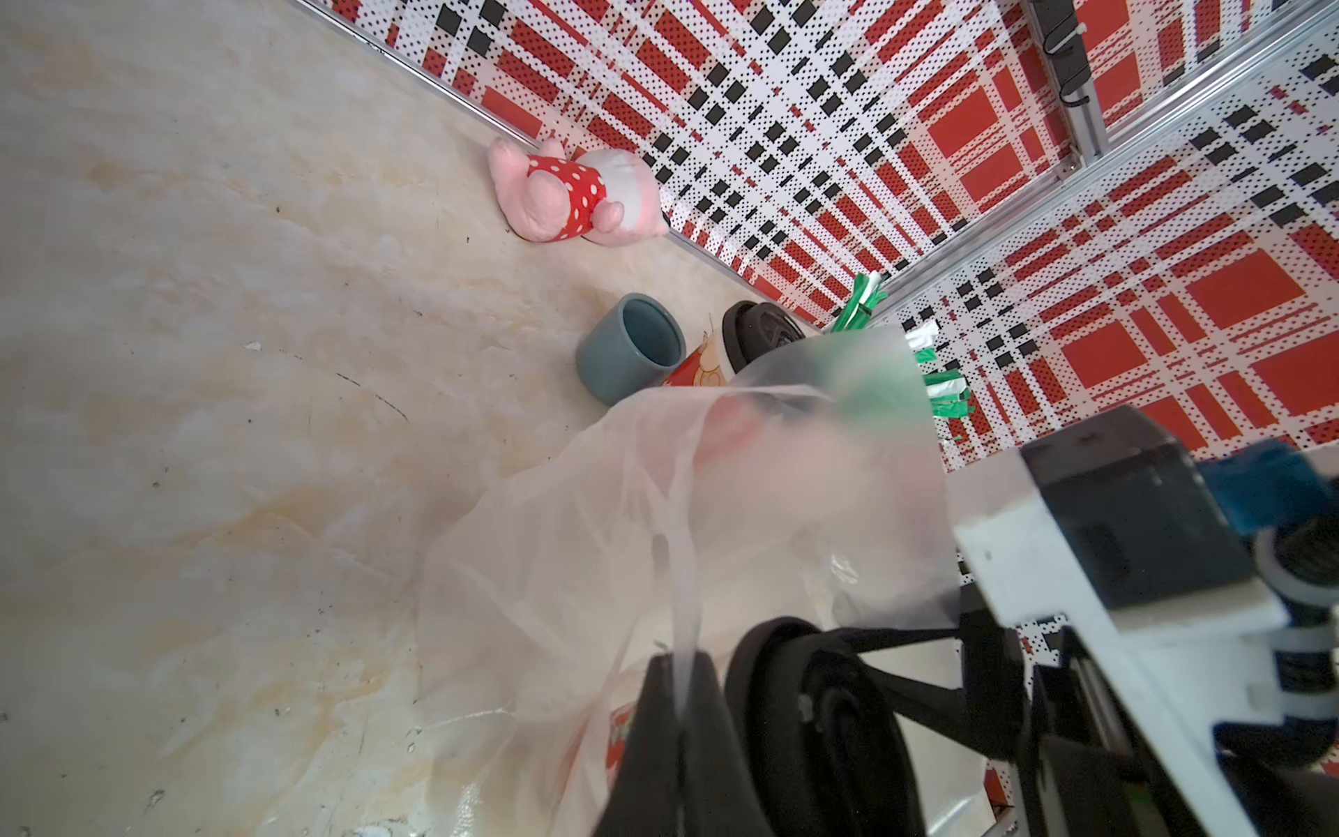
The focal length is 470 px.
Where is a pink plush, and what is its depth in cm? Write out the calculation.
Location: (593, 196)
Opposite edges: (495, 187), (659, 196)
Size in the image = √((659 − 495)² + (196 − 187)²) = 164 px
Physical size ≈ 16.4 cm
Depth = focal length × physical size / size in the image = 470 × 16.4 / 164 = 47.0 cm
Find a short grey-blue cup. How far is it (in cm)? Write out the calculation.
Location: (630, 353)
Opposite edges: (590, 391), (669, 312)
Size in the image = √((669 − 590)² + (391 − 312)²) = 112 px
Physical size ≈ 9.9 cm
Depth = focal length × physical size / size in the image = 470 × 9.9 / 112 = 41.5 cm
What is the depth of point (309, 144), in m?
0.34
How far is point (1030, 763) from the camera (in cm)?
16.6
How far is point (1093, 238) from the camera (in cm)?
67.7
